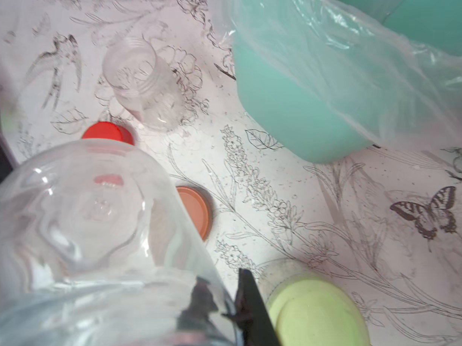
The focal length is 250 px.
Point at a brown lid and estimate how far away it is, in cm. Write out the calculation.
Position in the image: (197, 208)
Opposite edges: (186, 187), (209, 230)
Size in the image = √((209 − 186)² + (230 − 187)²) = 49 px
True size ≈ 6.2 cm
Distance from the camera = focal length × true size ÷ size in the image = 250 × 6.2 ÷ 49 = 31.6 cm
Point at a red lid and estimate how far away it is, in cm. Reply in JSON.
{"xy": [103, 130], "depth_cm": 36.5}
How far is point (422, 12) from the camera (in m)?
0.280
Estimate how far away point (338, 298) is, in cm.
20.0
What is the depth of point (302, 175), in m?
0.359
